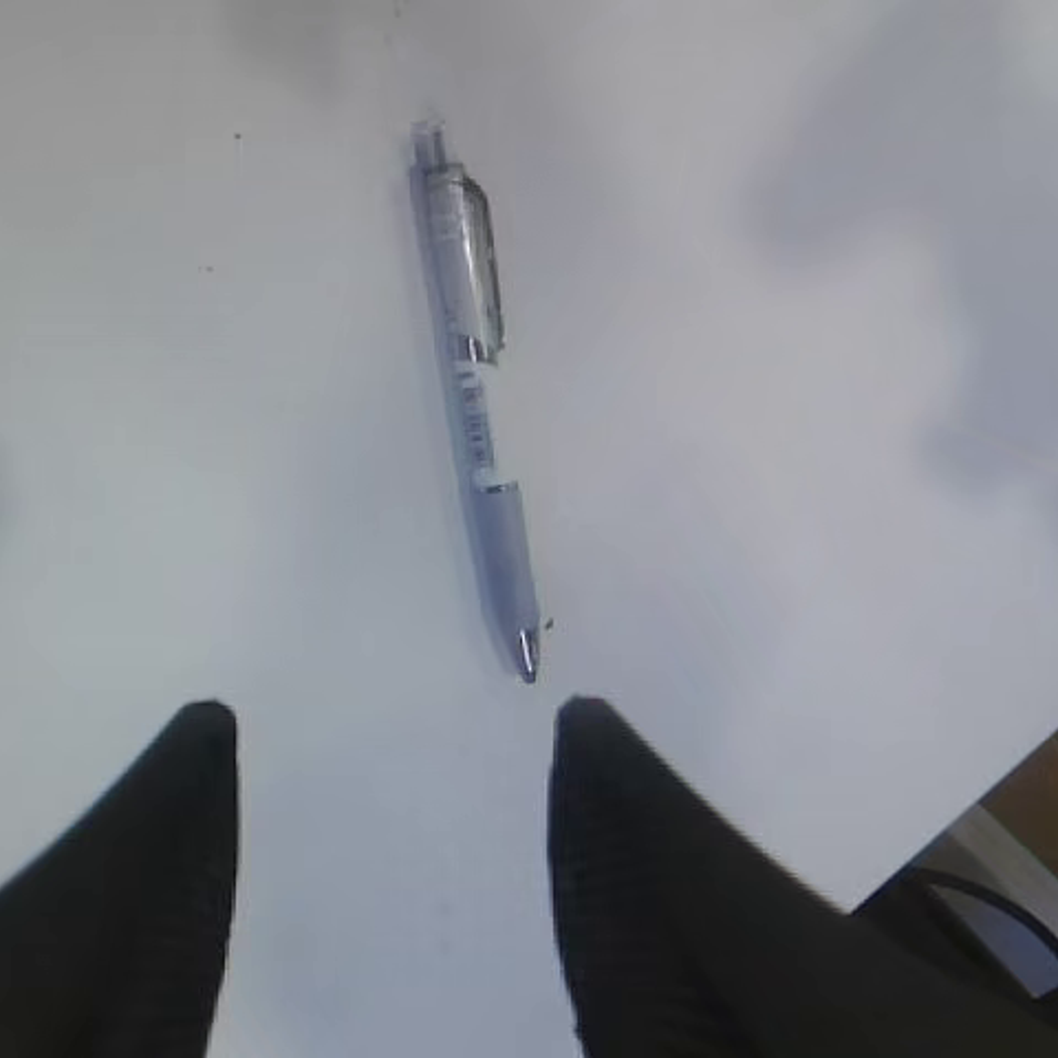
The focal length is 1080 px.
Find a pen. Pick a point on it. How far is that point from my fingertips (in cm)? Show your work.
Where the fingertips would meet: pixel (396, 778), depth: about 12.0 cm
Pen: pixel (455, 203), depth: about 27.8 cm
Ahead = object depth - fingertip depth = 27.8 - 12.0 = 15.8 cm
Right of the fingertips: about 1.8 cm
Down from the fingertips: about -10.6 cm
Distance = sqrt(ahead^2 + right^2 + down^2) = sqrt(15.8^2 + 1.8^2 + (-10.6)^2) = 19.1 cm
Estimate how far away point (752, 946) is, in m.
0.073
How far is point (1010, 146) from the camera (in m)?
0.308
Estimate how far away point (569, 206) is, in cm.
29.1
